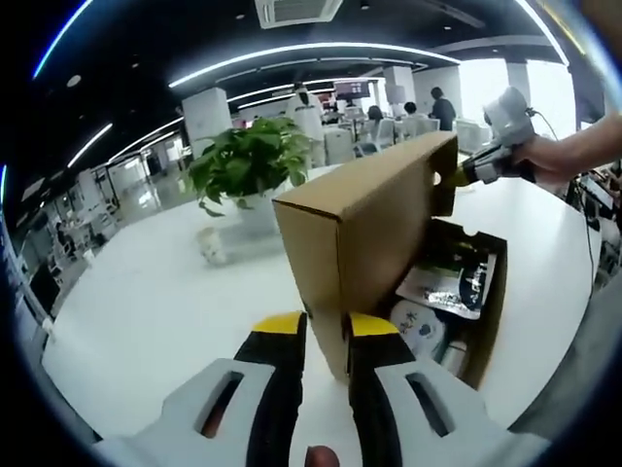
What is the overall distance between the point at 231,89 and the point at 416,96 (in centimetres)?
553.7

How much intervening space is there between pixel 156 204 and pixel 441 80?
27.402 ft

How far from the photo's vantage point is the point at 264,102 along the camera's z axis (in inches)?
199.88

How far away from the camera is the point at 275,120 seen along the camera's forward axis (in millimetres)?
392

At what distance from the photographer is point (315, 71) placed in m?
4.710

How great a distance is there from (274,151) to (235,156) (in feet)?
0.304

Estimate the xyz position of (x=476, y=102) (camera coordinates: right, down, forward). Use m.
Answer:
(4.109, -3.236, 3.468)

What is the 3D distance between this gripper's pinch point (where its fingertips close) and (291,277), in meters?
0.281

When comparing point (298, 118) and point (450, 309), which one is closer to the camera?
point (450, 309)

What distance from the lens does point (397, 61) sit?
14.176 feet

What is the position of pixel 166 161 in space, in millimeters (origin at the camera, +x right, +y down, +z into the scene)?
(-4152, -1767, 4251)

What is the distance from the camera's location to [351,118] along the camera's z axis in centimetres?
310.5

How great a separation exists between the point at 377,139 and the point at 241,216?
2.749 meters

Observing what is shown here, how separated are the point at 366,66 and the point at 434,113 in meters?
3.667

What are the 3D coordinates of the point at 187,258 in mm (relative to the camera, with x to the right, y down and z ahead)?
(-390, 94, 511)

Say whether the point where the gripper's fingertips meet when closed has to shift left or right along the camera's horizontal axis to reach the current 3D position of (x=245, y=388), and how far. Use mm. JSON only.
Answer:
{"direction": "left", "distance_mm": 21}

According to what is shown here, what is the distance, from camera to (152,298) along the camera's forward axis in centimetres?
37.4

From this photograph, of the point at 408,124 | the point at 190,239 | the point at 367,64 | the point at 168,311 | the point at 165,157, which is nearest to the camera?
the point at 168,311

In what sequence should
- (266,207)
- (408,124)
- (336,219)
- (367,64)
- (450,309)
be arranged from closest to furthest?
(336,219) → (450,309) → (266,207) → (408,124) → (367,64)

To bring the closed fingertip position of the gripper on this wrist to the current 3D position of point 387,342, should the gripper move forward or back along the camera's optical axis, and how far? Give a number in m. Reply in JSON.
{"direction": "back", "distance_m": 0.050}

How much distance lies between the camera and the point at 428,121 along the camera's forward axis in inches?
103.44

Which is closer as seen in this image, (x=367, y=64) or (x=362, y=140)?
(x=362, y=140)

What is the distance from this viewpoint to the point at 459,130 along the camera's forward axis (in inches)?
116.05

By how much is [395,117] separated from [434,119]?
929 millimetres

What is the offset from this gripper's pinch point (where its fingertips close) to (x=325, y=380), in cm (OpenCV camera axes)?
(0.9, 14.9, 8.8)

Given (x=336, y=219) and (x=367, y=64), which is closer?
(x=336, y=219)

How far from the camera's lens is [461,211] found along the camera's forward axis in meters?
0.497
